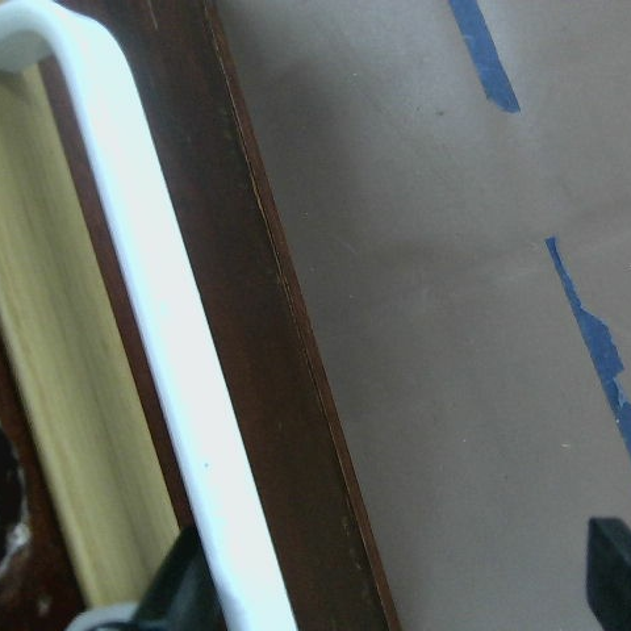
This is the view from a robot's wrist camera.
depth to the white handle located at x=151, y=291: 11.0 centimeters
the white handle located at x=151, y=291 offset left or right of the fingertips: Left by 4.8 centimeters
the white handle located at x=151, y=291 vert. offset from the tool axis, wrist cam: Up by 6.7 centimeters
